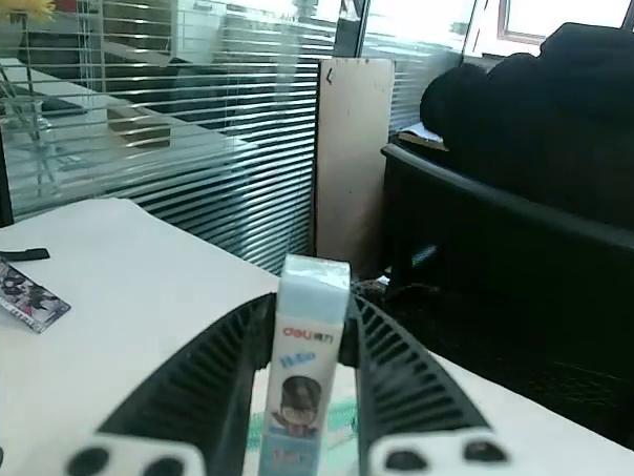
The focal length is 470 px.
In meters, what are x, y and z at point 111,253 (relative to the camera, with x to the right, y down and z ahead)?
(-0.285, 0.022, 0.663)

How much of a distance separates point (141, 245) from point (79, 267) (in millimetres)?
95

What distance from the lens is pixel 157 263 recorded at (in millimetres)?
655

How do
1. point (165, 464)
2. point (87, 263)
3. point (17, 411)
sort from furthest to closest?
1. point (87, 263)
2. point (17, 411)
3. point (165, 464)

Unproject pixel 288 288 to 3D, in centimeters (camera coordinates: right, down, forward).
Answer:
(-0.8, 1.3, 12.4)

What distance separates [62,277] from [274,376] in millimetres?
556

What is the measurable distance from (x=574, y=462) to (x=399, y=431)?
469mm

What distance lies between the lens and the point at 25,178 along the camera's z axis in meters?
0.77

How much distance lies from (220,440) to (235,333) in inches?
1.24

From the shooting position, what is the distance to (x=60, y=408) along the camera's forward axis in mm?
421

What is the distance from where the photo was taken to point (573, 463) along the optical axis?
1.476 feet

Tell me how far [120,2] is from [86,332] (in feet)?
1.94

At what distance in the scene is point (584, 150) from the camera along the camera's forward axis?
692mm

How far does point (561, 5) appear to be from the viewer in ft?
7.82

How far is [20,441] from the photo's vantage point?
0.39 m

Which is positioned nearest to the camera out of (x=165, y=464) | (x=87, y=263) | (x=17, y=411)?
(x=165, y=464)

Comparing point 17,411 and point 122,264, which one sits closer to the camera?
point 17,411

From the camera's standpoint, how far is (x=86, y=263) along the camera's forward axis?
0.63 metres

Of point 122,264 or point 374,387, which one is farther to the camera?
point 122,264

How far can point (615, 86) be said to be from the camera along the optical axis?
669 mm

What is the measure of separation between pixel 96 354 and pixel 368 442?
0.47 meters

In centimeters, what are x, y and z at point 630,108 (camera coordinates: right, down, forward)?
(43.7, -18.0, 65.8)
